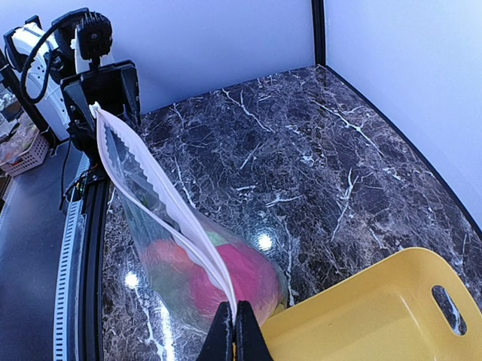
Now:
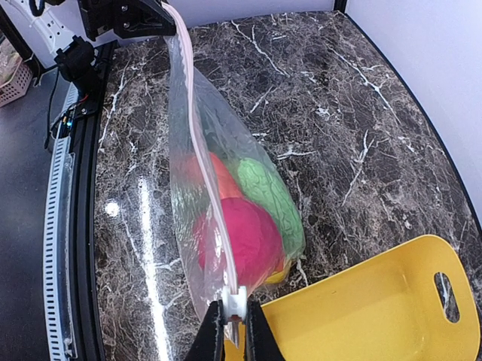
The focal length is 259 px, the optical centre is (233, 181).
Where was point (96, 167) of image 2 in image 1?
[105, 225]
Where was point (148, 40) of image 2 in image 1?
[150, 113]
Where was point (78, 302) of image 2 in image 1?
[85, 345]
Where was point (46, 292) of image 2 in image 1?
[55, 336]
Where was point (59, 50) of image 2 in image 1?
[70, 123]
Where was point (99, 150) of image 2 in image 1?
[108, 211]
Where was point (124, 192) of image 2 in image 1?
[129, 246]
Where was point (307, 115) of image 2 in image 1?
[292, 164]
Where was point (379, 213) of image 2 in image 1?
[370, 243]
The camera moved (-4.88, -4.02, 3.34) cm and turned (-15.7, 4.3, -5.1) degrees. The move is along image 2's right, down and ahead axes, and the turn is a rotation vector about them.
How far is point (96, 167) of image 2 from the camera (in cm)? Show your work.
In image 1: (105, 225)
Lens distortion: too large to triangulate
Estimated depth ≈ 46.2 cm
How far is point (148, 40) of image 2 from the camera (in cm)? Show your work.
In image 1: (150, 113)
Lens distortion: too large to triangulate
Estimated depth ≈ 63.1 cm
